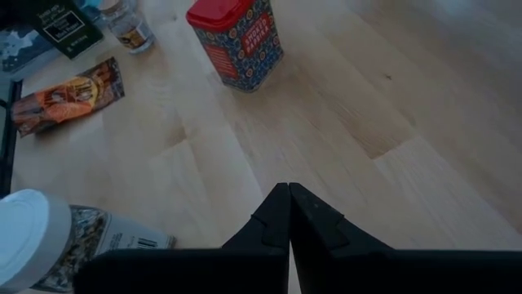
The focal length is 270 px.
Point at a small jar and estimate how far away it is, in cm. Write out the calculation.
Location: (124, 19)
Opposite edges: (112, 32), (141, 14)
Apparent span = √((141 − 112)² + (32 − 14)²) = 34 px
Physical span ≈ 4.2 cm
Depth = focal length × physical span / apparent span = 270 × 4.2 / 34 = 33.4 cm
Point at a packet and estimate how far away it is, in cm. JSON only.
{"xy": [75, 98], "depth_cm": 31.8}
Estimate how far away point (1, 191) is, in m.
0.288
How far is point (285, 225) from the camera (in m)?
0.069
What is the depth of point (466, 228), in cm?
17.1
